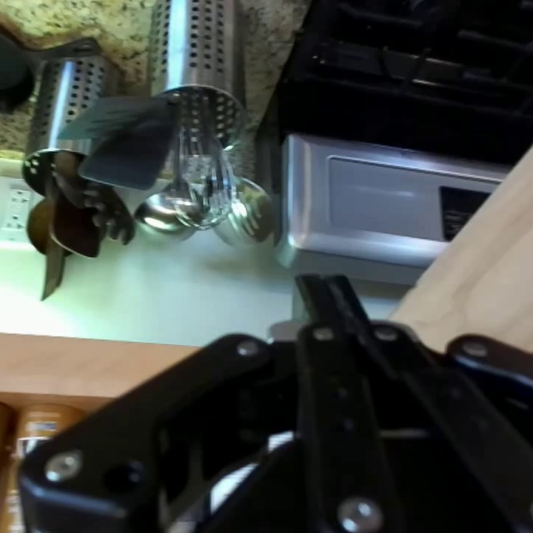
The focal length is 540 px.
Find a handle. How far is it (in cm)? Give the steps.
Position in the image: (84, 47)
Edges: (28, 59), (99, 45)
Span in pixels = sqrt((99 - 28)^2 + (59 - 45)^2) = 72 px
Physical span ≈ 10.0 cm
Distance from the camera = focal length * physical span / span in pixels = 540 * 10.0 / 72 = 75.0 cm
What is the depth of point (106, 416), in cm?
9.7
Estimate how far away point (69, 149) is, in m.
0.67
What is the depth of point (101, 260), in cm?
76.1
